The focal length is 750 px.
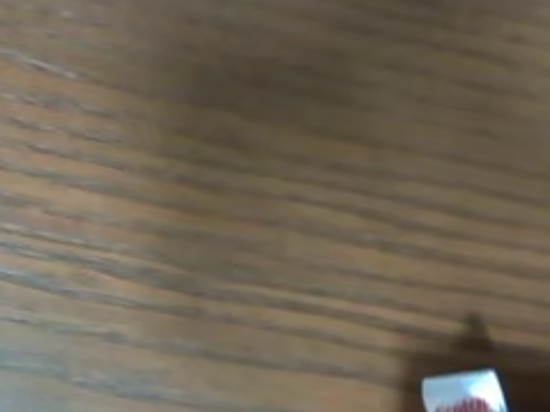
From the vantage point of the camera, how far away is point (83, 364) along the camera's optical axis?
16.9 cm

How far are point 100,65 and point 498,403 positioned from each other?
12.3cm

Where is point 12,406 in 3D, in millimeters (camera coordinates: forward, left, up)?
(165, 58, -45)

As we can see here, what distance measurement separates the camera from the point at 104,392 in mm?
169

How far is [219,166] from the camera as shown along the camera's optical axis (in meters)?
0.176

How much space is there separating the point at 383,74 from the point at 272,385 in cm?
8.1

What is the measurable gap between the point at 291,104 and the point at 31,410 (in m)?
0.092

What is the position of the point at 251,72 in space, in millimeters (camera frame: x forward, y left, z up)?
(179, 5, 32)

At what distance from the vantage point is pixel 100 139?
170 mm

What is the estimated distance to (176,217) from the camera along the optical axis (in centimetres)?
17.4

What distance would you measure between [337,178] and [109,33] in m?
0.063

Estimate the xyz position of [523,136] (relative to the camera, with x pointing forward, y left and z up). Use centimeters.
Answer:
(19.4, -6.5, 1.8)

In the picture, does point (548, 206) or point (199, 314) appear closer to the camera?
point (199, 314)

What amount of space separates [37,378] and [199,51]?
0.083m

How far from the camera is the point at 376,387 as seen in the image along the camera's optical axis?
18.4 cm

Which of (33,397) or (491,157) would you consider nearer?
(33,397)

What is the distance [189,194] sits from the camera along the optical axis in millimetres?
175

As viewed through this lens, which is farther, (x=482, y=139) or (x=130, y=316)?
(x=482, y=139)

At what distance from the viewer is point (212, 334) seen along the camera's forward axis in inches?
6.90

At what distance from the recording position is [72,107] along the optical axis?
0.555 ft

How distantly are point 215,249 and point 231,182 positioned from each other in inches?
0.64
